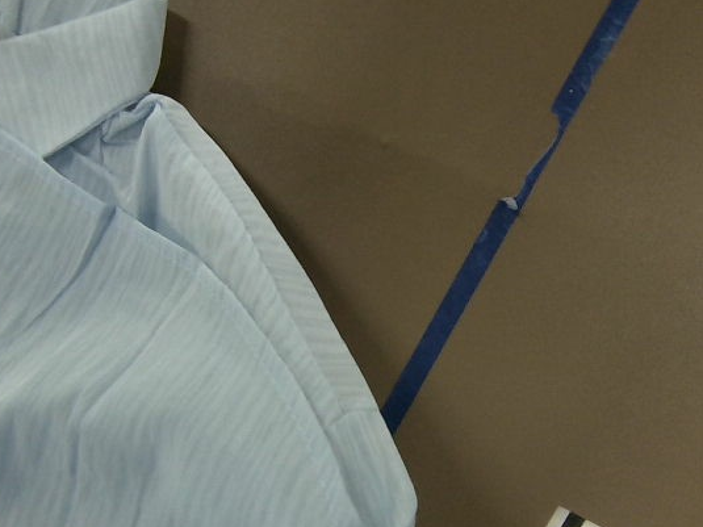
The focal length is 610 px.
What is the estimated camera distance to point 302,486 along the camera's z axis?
0.19 meters

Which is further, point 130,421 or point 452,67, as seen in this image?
point 452,67

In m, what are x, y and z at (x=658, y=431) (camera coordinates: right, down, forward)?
(0.129, 0.070, 0.258)

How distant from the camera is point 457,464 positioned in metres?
0.26

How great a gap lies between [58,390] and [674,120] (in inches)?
10.72

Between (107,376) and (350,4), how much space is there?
183 millimetres

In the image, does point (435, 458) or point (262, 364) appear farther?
point (435, 458)

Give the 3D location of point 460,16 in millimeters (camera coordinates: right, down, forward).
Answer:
(46, -104, 256)

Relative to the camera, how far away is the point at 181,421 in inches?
8.97

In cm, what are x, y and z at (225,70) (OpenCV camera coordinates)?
(-5.5, -8.4, 26.2)

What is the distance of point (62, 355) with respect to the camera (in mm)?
244

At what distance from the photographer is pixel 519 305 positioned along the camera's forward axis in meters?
0.26

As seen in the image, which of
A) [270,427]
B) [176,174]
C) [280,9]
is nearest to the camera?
[270,427]

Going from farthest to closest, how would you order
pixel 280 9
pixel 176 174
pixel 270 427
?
pixel 280 9
pixel 176 174
pixel 270 427

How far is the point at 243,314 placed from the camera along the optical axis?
0.22 metres

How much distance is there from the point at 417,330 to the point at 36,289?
0.532 ft

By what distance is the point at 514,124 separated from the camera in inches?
10.09

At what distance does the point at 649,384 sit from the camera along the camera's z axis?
257 mm

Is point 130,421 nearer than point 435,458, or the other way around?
point 130,421

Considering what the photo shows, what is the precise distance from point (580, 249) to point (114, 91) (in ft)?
0.69

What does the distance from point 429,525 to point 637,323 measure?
12.3 cm

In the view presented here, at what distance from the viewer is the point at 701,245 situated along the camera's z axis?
0.25 metres

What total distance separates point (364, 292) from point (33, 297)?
0.14 meters
